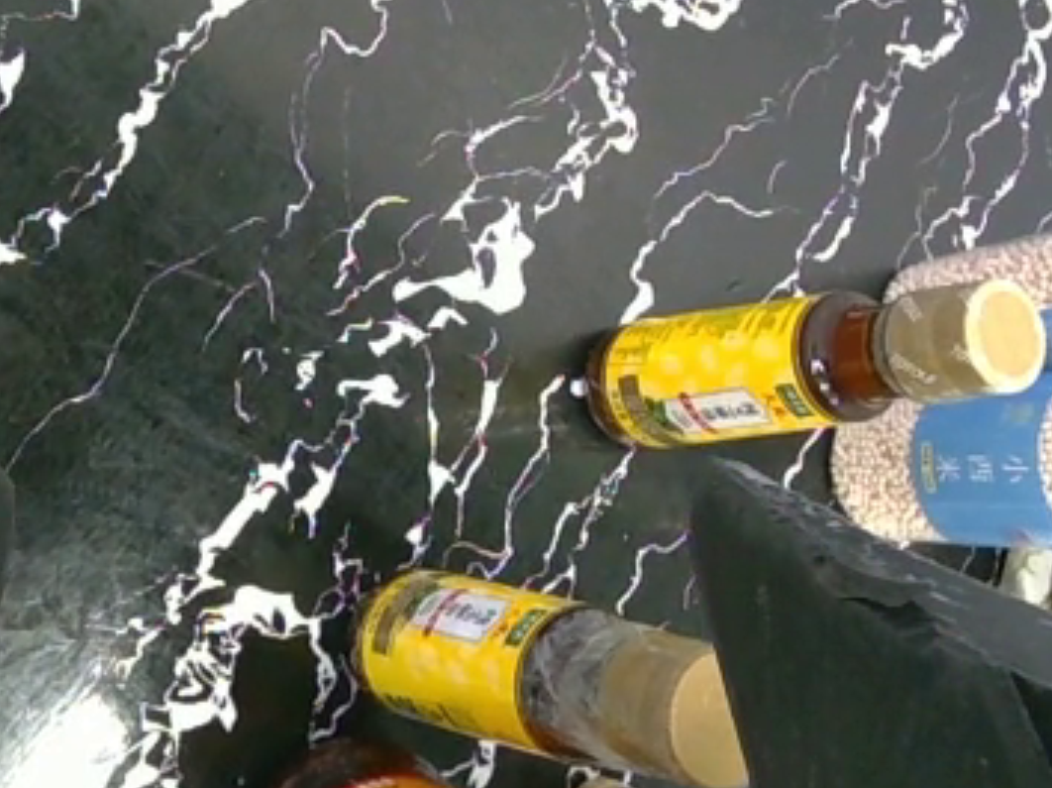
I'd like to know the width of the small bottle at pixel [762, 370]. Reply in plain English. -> Maybe 0.034 meters.
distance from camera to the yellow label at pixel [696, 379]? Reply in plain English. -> It's about 0.349 meters away.
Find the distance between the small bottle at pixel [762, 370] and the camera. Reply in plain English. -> It's roughly 0.325 meters from the lens.
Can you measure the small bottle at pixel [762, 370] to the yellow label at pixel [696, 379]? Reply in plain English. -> Approximately 0.027 meters.
